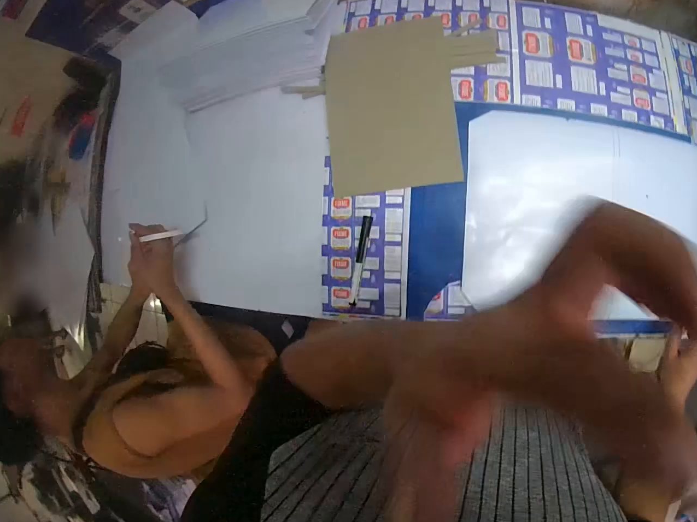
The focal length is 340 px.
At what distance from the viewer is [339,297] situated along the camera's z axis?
556mm

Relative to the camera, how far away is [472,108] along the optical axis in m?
0.458

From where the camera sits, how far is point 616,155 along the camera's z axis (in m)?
0.375

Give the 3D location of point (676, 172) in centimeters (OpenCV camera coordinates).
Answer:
(51.7, -15.4, 33.5)

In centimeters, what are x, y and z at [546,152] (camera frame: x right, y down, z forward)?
(28.6, -16.6, 41.9)

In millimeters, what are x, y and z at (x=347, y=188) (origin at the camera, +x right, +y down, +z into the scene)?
(-3, -116, 537)

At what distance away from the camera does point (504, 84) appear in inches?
17.20

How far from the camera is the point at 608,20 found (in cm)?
34.9

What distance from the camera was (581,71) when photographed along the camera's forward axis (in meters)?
0.387

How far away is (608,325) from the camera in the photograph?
45.2 centimetres

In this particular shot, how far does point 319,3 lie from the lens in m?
0.398

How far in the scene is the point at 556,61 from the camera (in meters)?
0.401
